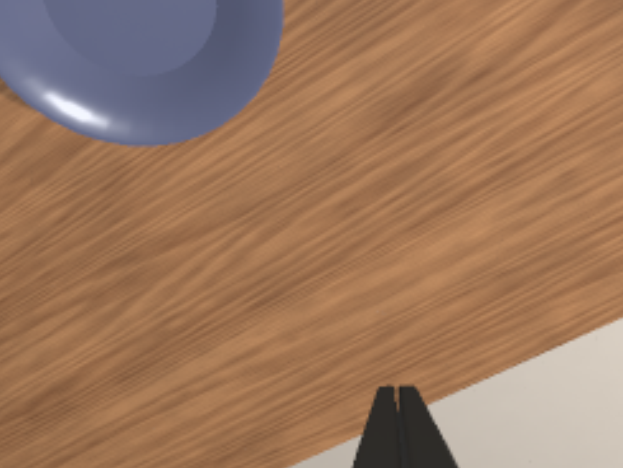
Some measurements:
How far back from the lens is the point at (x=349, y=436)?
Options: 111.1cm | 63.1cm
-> 63.1cm
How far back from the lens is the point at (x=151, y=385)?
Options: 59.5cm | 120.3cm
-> 59.5cm
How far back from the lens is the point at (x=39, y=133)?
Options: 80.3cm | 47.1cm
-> 47.1cm
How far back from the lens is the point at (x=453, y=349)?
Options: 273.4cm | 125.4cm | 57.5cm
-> 57.5cm
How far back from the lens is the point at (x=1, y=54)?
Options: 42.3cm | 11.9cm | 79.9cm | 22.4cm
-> 42.3cm
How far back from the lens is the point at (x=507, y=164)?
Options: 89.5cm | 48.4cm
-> 48.4cm
